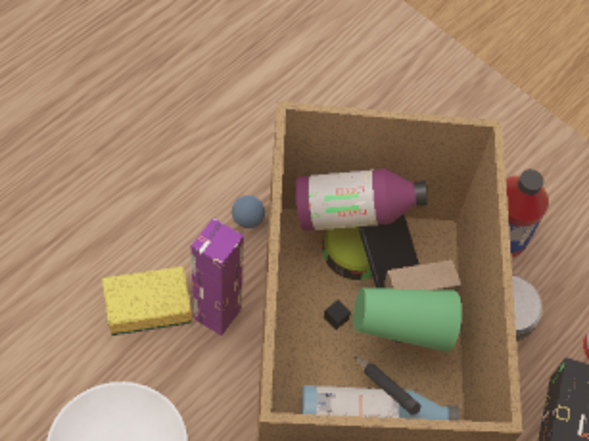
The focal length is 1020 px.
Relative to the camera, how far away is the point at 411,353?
4.120ft

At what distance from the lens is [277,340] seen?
1254 millimetres

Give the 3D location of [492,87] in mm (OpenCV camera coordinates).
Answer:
(289, -194, 1481)

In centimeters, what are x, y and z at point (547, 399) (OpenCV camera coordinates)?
(31.3, 22.2, 122.5)

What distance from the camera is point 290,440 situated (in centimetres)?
102.1

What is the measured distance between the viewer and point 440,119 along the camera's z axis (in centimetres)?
117.1

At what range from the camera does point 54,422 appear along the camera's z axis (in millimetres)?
1157

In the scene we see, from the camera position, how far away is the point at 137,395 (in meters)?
1.189

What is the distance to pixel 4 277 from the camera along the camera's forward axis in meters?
1.279

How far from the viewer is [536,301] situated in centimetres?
126.8

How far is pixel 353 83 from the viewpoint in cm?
146.6

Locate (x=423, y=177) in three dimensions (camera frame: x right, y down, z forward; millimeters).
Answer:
(161, -54, 1270)
